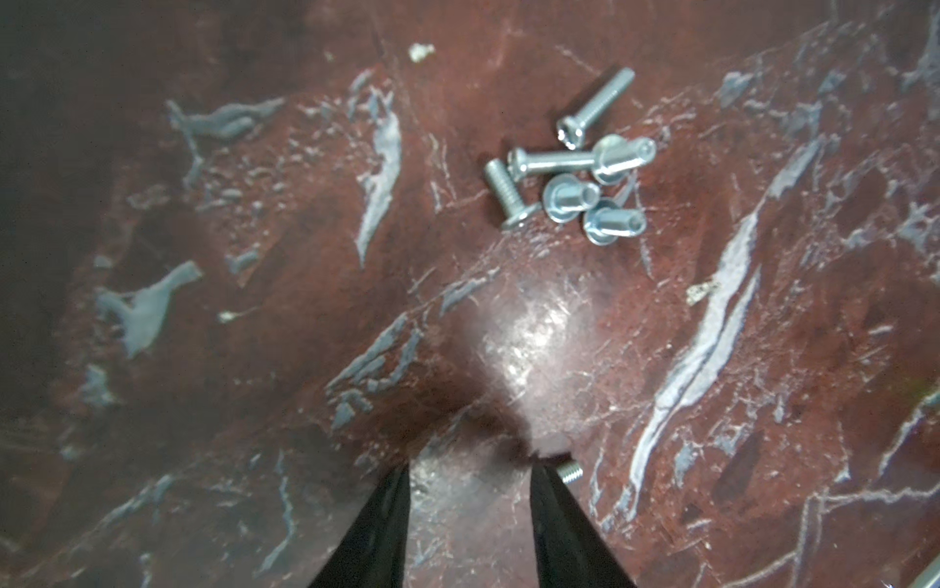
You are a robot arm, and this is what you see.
(1) In the left-right direction, how far is the stray screw located at (527, 164) from the fingers (cm)? Just the number. Use signs: + is right.
Solution: 1.4
(2) gripper-frame offset to the small silvery metal screw located at (573, 125) (cm)? Just the number. Count right and up and forward as positive.
Solution: (2.5, 8.6, 2.6)
(3) Report the stray screw located at (527, 164)'s offset above or below the gripper's aim line in the gripper's frame. Report lengths in cm. Just the number. Positive means up.
Solution: 7.8
(4) Estimate how much forward motion is left before the fingertips draw even with the stray screw located at (527, 164). Report lengths in cm. Just the number.
Solution: 2.2
